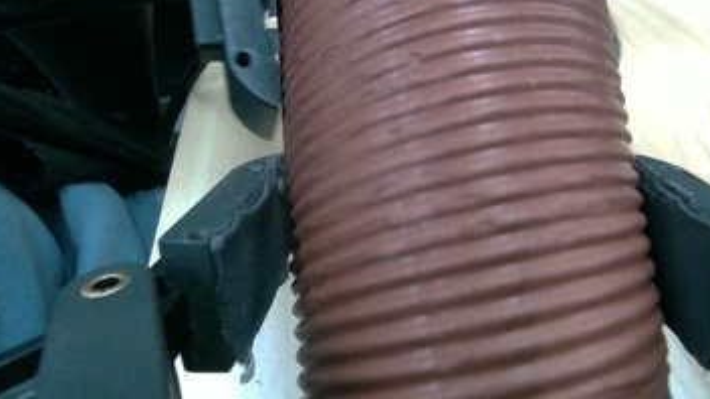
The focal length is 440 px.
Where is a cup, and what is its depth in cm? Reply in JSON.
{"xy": [454, 166], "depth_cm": 6.3}
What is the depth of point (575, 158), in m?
0.066
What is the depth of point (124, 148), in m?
0.306
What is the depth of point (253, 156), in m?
0.293
